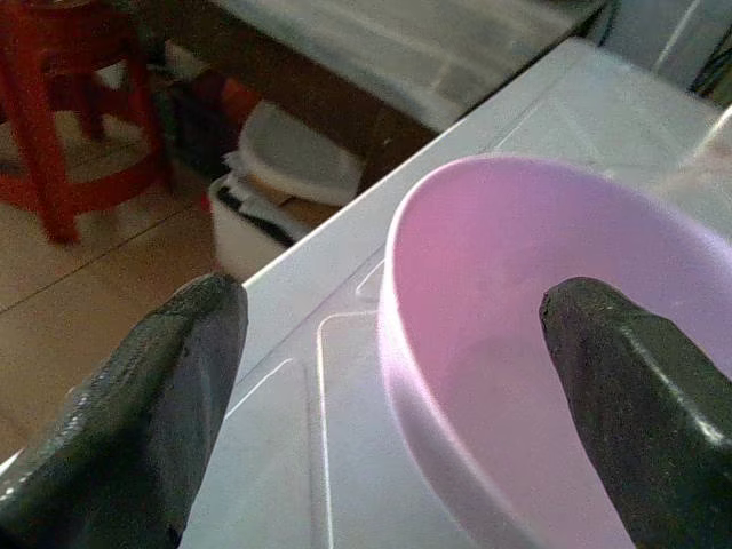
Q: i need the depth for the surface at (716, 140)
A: 17.3in
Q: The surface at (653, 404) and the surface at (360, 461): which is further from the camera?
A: the surface at (360, 461)
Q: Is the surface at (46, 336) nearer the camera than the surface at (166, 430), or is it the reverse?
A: the surface at (166, 430)
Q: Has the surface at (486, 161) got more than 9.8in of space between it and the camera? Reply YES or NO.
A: NO
